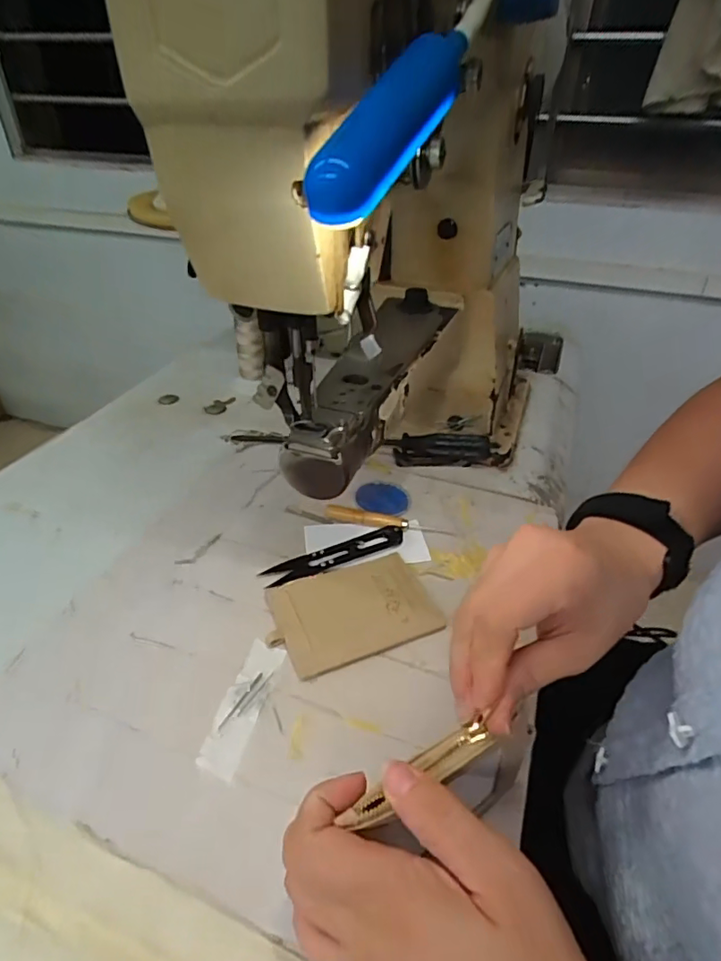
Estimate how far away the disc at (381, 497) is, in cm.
48.8
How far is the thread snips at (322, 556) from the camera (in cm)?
42.8
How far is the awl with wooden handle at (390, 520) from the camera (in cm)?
46.1
